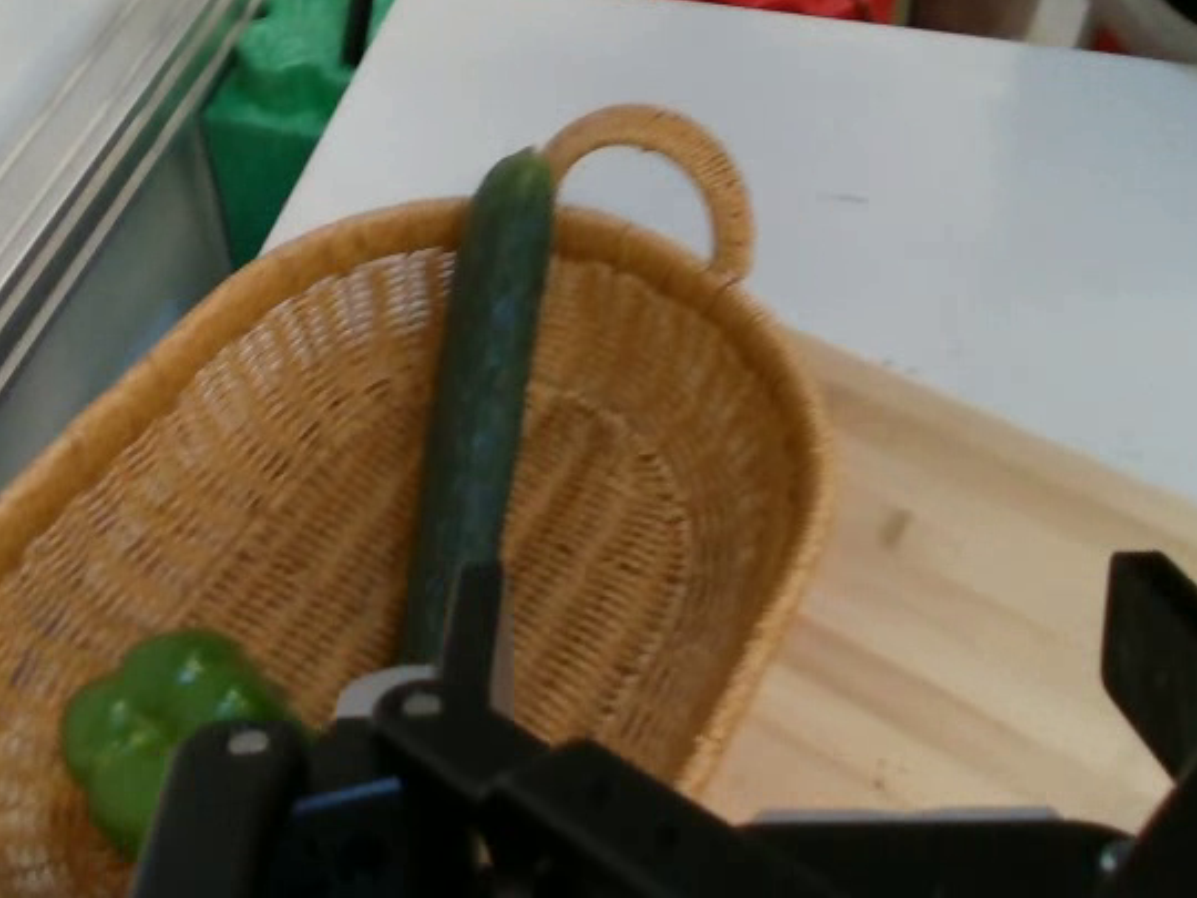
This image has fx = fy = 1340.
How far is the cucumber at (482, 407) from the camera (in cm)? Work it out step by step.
Actual span ≈ 3.5 cm
Endpoints: (433, 400), (521, 414)
Span in the image = sqrt((521 - 433)^2 + (414 - 400)^2) = 89 px
Distance = focal length * actual span / span in the image = 1340 * 3.5 / 89 = 52.7 cm
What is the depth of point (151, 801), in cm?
39.1
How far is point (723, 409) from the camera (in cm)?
55.9
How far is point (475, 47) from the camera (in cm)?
81.5
